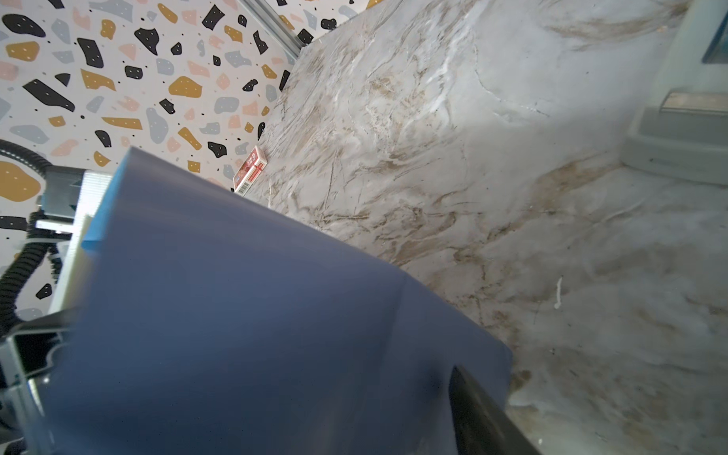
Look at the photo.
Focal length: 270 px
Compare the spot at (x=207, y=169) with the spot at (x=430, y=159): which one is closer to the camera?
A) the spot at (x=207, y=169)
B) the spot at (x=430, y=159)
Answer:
B
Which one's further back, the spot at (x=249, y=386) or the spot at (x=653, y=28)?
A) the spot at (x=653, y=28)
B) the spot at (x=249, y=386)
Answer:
A
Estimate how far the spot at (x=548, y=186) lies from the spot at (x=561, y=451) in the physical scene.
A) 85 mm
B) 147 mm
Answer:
B
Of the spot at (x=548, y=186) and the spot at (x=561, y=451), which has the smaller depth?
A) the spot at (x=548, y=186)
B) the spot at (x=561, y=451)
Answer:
B
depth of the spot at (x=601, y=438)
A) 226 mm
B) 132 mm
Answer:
B
